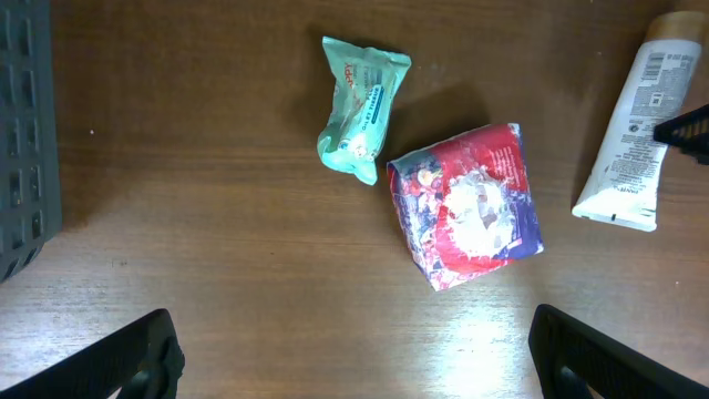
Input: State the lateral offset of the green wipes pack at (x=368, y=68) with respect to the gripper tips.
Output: right by 11 mm
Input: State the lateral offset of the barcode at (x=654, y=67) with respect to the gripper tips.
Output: right by 289 mm
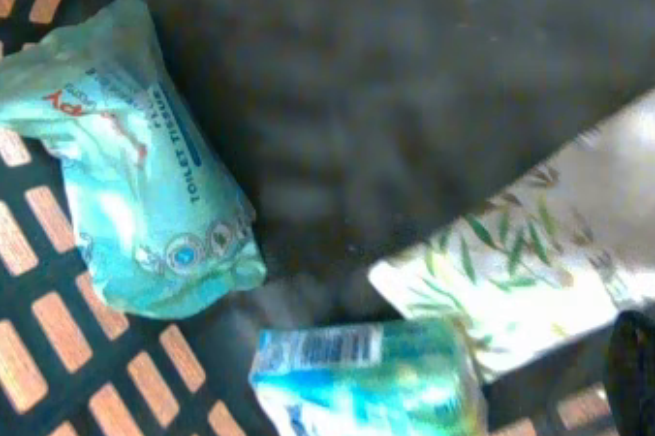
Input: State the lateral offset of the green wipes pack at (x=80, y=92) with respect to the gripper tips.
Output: left by 73 mm
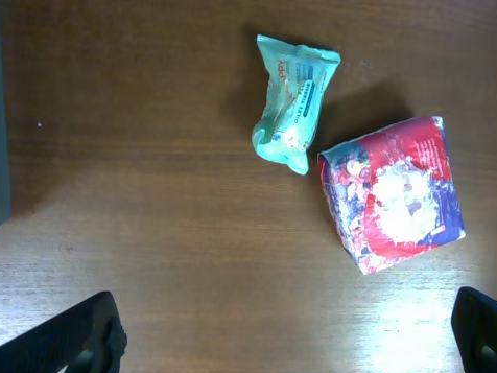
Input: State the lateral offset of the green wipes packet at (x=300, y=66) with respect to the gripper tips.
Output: right by 11 mm
